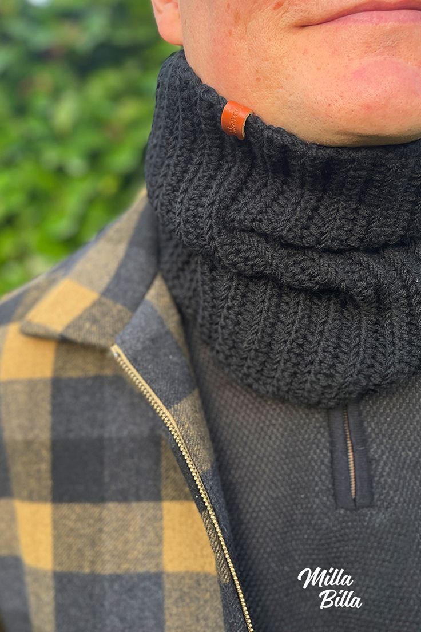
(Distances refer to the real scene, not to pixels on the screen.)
distance from pixel 322,331 to pixel 230,186 is roughly 69 mm
As the crow flies, the zipper tape near 349,457 to the orange leather tag near 235,119 is 144 mm.
The z-distance from the camera to the gold zipper near 349,453 is 392 mm.
